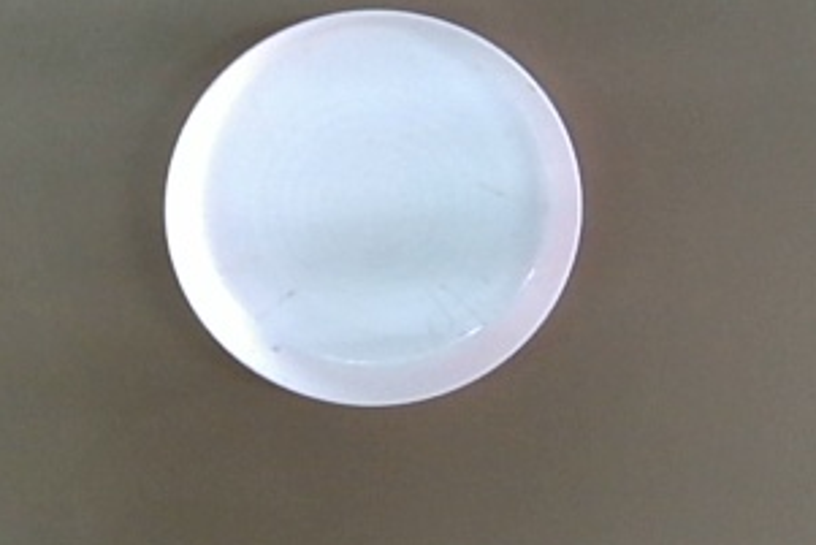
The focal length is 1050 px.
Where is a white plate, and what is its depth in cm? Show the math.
Location: (375, 199)
Edge pixels: (166, 208), (578, 208)
Apparent size = 578 − 166 = 412 px
Physical size ≈ 18.3 cm
Depth = focal length × physical size ÷ apparent size = 1050 × 18.3 ÷ 412 = 46.6 cm
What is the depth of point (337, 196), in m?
0.48
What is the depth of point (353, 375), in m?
0.50
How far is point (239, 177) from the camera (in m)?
0.47
